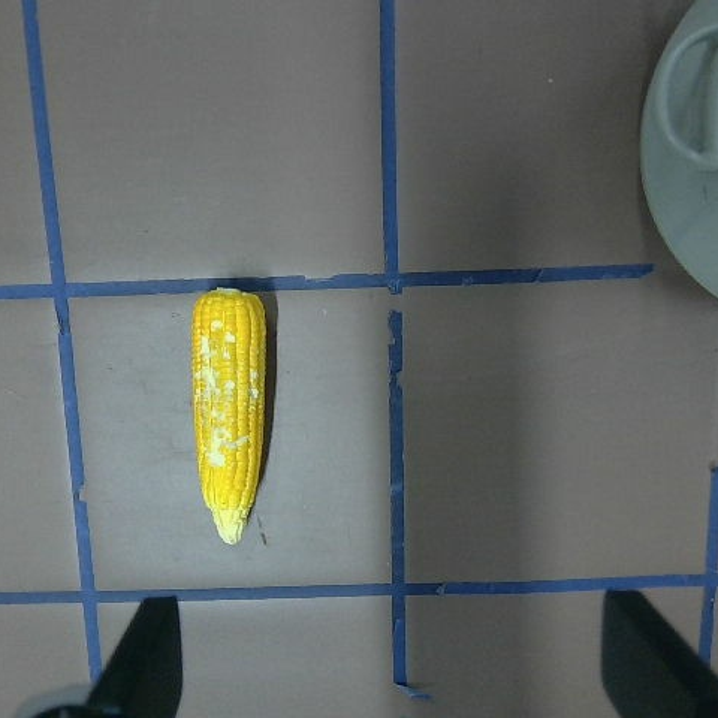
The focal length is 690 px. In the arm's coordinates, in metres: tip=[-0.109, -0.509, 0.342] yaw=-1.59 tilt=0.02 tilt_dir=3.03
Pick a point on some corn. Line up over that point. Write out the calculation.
Corn: pixel (231, 412)
Where the gripper would land: (353, 377)
Offset right in the picture: about -0.082 m
Offset up in the picture: about -0.015 m
Picture right, in the arm's axes = (cos(yaw), sin(yaw)) = (cos(-1.59), sin(-1.59)) = (-0.019, -1.000)
Picture up, in the arm's axes = (-sin(yaw), cos(yaw)) = (1.000, -0.019)
Move = offset right * picture right + offset up * picture up = -0.082 * (-0.019, -1.000) + (-0.015) * (1.000, -0.019) = (-0.013, 0.082) m
Goal = tip + move = (-0.109, -0.509) + (-0.013, 0.082) = (-0.122, -0.427) m
Length of the move = sqrt((-0.013)^2 + 0.082^2) = 0.083 m
Lined up to begin with (within 0.02 m)? 0.083 >= 0.02, so no
